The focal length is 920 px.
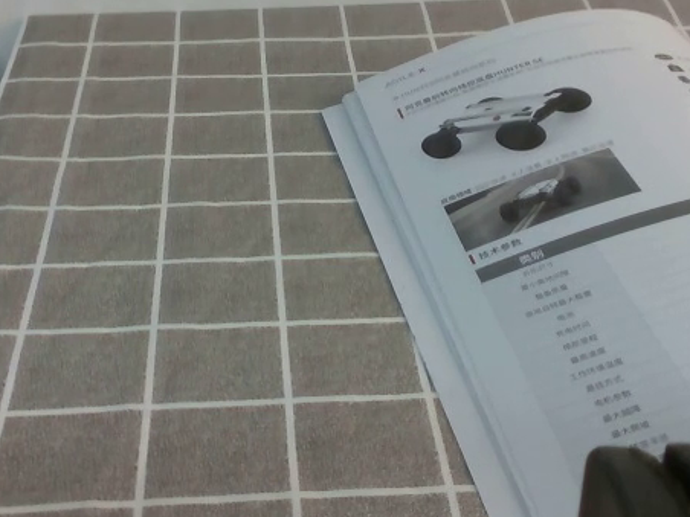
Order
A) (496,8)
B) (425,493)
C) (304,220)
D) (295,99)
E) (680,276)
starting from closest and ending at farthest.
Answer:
(425,493) < (680,276) < (304,220) < (295,99) < (496,8)

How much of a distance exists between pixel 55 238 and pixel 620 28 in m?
0.309

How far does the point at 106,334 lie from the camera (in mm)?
347

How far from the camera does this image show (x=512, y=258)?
377mm

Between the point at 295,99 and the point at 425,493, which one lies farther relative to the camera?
the point at 295,99

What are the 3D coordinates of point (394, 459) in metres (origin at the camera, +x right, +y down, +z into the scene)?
(0.016, 0.067, 0.306)

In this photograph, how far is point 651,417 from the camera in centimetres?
30.9

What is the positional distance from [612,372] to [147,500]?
0.163 meters

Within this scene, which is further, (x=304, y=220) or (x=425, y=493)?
(x=304, y=220)

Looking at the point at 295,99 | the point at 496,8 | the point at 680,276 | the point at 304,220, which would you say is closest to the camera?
the point at 680,276

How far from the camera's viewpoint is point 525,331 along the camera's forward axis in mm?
346

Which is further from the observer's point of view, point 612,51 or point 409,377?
point 612,51

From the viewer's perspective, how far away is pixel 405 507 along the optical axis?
291 millimetres

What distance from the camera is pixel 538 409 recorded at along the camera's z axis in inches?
12.63

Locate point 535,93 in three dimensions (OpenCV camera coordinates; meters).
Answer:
(0.093, -0.081, 0.463)

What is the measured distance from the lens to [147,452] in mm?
302

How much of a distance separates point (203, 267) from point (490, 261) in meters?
0.118

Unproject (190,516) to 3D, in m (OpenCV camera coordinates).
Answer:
(-0.048, 0.080, 0.283)

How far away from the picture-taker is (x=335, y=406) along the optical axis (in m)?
0.323

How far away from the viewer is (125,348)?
0.341 m

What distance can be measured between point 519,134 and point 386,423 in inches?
7.11

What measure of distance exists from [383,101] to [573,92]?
0.321 ft

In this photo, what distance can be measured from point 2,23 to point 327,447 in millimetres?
403
